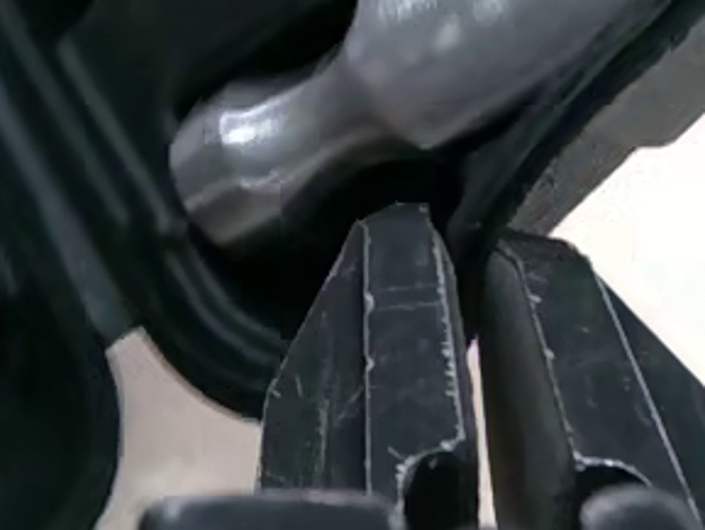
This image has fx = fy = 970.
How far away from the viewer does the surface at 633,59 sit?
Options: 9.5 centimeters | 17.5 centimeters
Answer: 9.5 centimeters
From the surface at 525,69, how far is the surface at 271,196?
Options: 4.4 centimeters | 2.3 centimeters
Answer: 4.4 centimeters
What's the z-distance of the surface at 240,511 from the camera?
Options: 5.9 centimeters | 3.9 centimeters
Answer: 5.9 centimeters
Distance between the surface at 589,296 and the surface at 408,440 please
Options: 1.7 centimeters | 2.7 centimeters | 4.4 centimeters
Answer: 2.7 centimeters
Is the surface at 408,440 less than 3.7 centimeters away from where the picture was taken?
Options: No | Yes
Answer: No
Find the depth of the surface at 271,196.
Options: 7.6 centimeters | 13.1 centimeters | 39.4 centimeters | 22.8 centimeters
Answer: 13.1 centimeters
